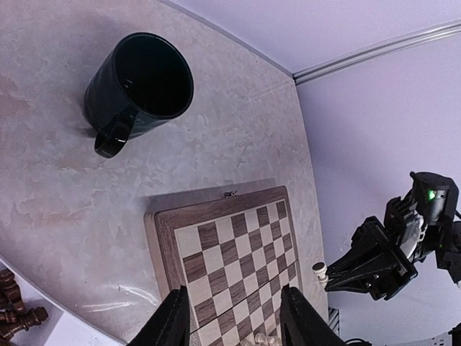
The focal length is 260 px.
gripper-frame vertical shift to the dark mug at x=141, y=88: up 56 mm
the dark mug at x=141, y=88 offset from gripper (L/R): left 103 mm
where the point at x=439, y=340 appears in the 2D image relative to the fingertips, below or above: below
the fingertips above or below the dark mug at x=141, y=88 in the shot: below
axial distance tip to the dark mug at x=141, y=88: 221 mm
